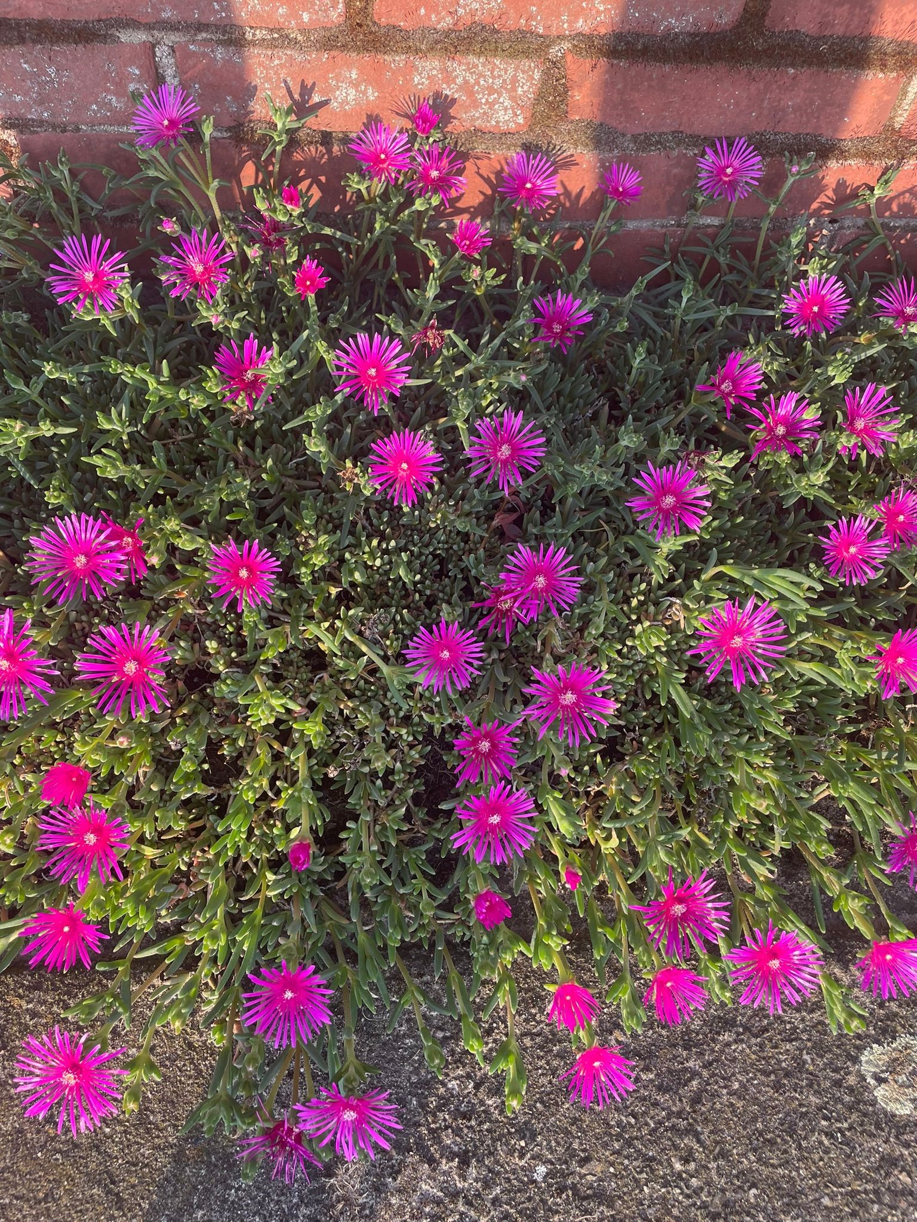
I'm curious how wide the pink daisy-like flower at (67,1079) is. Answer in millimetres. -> 44 mm wide.
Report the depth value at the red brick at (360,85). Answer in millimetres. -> The camera is 517 mm from the red brick at (360,85).
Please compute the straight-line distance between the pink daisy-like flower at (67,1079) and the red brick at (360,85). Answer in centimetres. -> Somewhere around 52.1 cm.
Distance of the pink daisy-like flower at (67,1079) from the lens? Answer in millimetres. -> The depth is 431 mm.
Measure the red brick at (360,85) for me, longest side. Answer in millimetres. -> My estimate is 192 mm.
